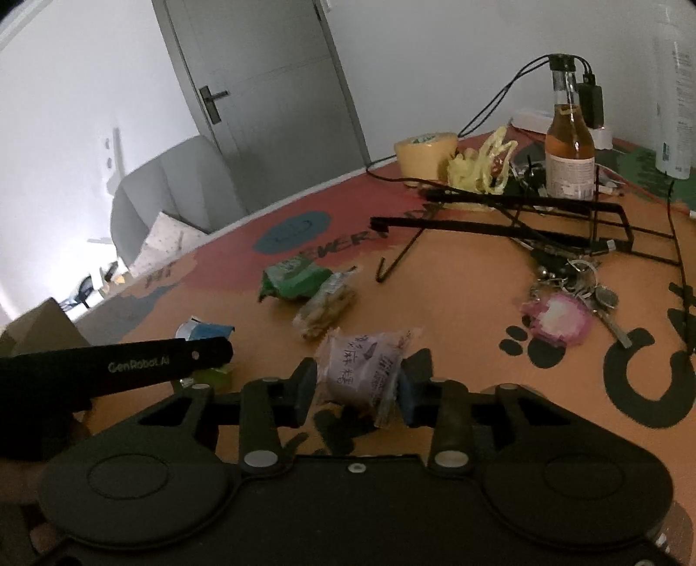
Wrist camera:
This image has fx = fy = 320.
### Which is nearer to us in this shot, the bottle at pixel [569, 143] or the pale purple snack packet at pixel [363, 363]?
pale purple snack packet

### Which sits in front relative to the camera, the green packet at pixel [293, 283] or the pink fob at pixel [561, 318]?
pink fob

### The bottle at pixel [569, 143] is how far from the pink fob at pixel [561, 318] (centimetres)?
17.0

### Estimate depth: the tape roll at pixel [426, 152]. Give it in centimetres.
34.2

